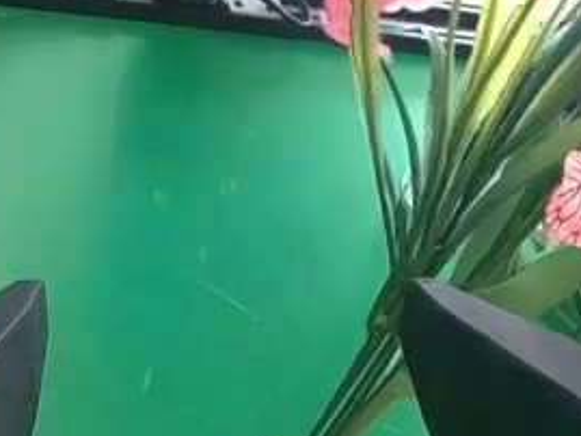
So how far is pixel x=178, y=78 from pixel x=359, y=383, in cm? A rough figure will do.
39 cm
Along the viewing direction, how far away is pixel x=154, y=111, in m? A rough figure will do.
0.53 m
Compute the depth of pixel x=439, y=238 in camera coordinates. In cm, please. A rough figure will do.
19 cm
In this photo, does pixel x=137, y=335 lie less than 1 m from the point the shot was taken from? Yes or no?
Yes
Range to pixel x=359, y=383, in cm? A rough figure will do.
22 cm
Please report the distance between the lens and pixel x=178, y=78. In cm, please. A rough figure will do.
56 cm
